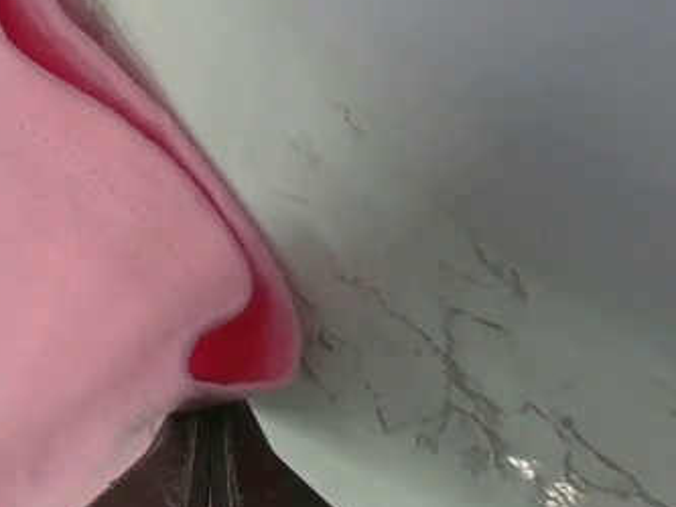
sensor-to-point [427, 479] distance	13.4 cm.
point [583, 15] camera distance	8.8 cm.
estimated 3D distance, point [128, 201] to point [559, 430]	8.0 cm.
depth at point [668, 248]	9.5 cm.
